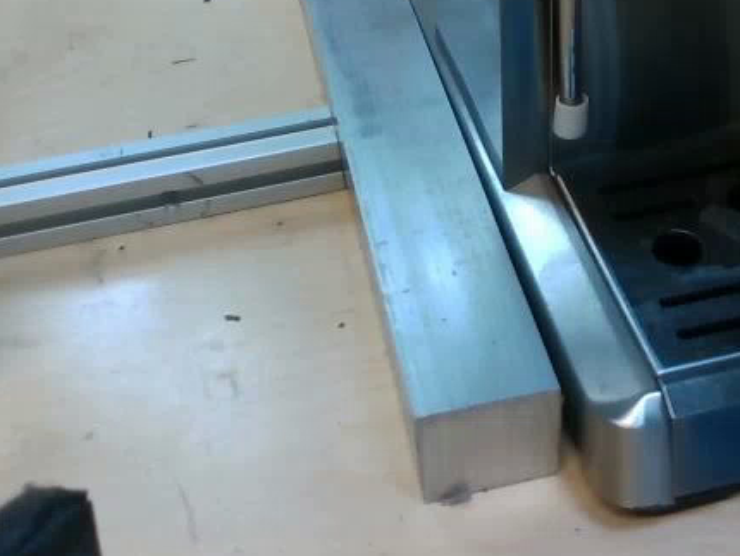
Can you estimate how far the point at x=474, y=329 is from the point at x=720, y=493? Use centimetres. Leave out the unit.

11

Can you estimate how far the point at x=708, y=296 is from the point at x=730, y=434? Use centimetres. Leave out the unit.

5

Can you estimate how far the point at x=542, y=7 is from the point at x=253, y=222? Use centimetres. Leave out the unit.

19

